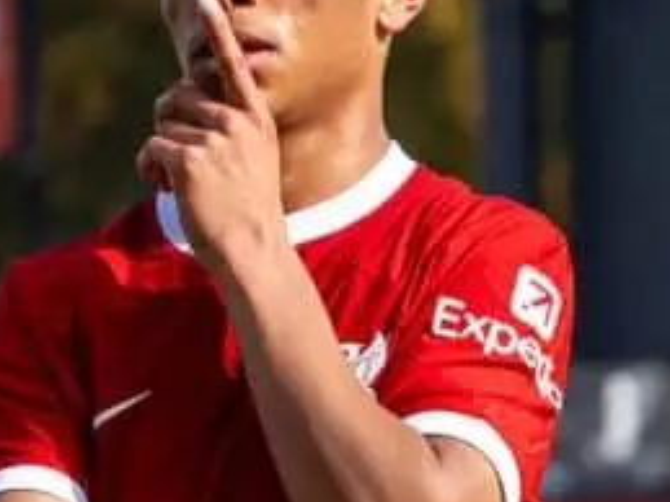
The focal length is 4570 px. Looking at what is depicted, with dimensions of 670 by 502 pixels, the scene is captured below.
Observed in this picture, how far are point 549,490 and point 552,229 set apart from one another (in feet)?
77.9

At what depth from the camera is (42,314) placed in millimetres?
4659

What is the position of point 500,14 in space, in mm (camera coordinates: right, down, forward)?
(1587, -2269, 43801)

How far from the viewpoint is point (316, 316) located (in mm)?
4220

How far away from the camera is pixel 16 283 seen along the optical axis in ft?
15.4

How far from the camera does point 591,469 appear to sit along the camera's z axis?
39505 mm

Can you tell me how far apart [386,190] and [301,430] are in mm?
547

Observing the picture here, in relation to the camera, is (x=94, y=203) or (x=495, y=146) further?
(x=94, y=203)

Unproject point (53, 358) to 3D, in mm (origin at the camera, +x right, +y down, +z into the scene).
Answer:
(-286, 109, 4637)

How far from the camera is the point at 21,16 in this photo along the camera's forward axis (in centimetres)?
3475

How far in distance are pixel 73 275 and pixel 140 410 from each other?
6.8 inches

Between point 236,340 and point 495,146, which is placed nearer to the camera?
point 236,340

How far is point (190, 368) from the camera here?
15.0ft

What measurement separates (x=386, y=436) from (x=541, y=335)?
49 centimetres

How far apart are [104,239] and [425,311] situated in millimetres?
358

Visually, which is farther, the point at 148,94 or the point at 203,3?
the point at 148,94

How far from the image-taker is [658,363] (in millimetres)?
43033

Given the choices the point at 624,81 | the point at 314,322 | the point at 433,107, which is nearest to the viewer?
the point at 314,322

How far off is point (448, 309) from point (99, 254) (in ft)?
1.21

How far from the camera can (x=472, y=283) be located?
4611mm

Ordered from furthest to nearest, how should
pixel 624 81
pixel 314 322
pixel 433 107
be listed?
pixel 433 107 > pixel 624 81 > pixel 314 322

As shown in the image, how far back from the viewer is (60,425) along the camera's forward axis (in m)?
4.59

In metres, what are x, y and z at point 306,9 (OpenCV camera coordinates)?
(-0.03, -0.24, 4.47)
